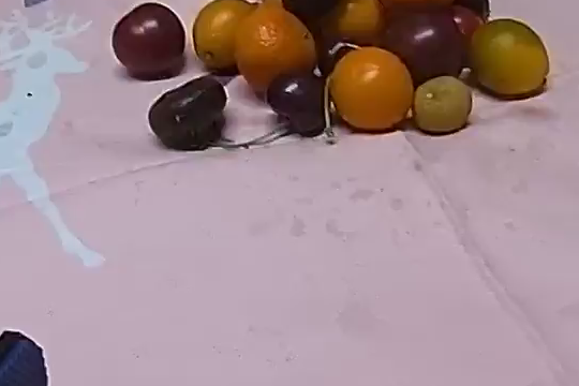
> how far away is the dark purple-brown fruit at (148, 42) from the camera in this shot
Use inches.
13.0 inches
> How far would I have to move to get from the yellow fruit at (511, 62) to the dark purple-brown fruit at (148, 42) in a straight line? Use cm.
18.3 centimetres
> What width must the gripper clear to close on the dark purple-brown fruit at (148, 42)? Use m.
0.039 metres
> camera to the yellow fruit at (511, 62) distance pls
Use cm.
30.8 centimetres
